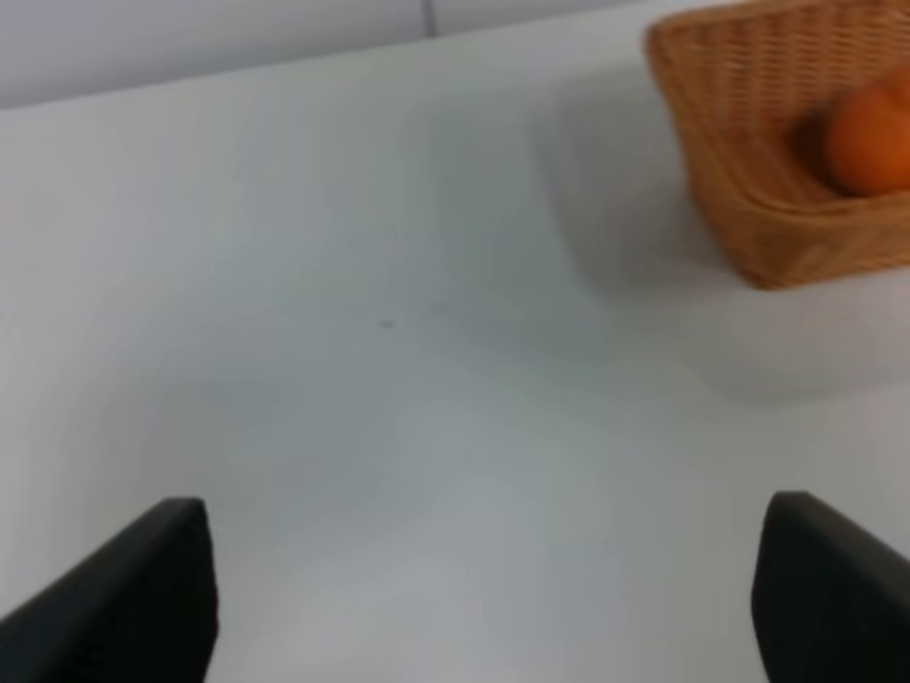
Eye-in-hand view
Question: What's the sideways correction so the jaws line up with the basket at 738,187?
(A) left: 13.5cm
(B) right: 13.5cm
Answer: (B) right: 13.5cm

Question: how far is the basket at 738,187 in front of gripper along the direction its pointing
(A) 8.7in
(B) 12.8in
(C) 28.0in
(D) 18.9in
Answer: (B) 12.8in

